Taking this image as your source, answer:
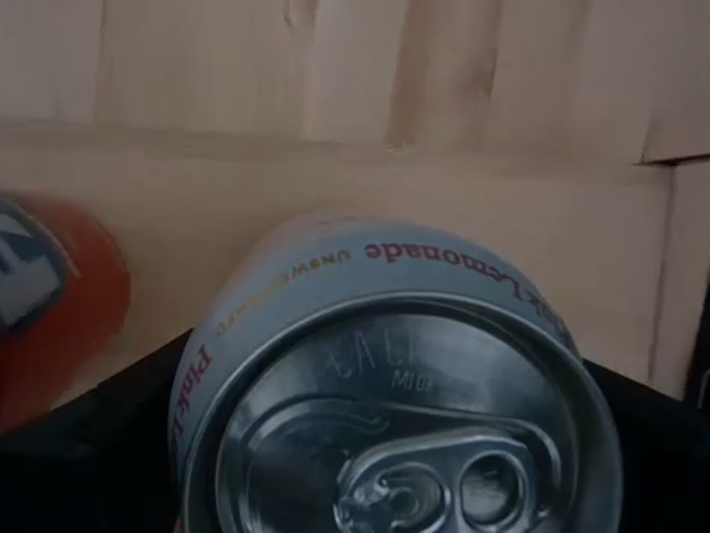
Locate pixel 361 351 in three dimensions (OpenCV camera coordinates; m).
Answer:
(0.001, 0.011, 0.060)

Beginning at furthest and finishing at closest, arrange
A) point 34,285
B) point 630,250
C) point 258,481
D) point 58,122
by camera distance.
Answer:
point 630,250
point 58,122
point 34,285
point 258,481

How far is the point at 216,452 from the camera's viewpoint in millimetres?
60

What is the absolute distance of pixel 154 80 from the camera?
0.672 feet

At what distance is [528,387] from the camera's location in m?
0.067

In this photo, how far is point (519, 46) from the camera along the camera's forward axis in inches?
9.65

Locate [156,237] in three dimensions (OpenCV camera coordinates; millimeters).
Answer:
(-73, -11, 170)

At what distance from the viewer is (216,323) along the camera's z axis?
6.9 cm

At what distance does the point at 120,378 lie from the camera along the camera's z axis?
7.5 cm

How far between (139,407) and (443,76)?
217 mm

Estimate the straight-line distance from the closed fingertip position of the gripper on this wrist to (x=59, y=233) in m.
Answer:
0.083

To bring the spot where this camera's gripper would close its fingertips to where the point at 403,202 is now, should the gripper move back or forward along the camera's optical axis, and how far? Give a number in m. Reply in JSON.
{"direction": "forward", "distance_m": 0.083}

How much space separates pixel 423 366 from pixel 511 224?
158 mm

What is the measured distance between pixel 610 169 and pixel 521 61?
0.073 m

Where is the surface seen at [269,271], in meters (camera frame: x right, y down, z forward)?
(-0.012, 0.001, 0.069)

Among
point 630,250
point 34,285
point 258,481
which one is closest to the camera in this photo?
point 258,481

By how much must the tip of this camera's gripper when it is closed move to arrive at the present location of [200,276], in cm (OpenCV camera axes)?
(-5.9, -1.7, 6.6)

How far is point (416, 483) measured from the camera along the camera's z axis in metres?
0.062

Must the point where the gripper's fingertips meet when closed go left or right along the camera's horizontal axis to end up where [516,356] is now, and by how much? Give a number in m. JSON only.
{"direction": "right", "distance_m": 0.021}

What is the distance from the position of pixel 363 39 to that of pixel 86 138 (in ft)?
0.434

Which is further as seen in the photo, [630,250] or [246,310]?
[630,250]

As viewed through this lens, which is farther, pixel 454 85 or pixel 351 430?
pixel 454 85

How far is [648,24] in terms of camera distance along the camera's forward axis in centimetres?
26.2

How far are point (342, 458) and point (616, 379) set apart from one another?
0.165 ft

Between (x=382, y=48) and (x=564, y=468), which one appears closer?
(x=564, y=468)

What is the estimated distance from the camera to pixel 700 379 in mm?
283
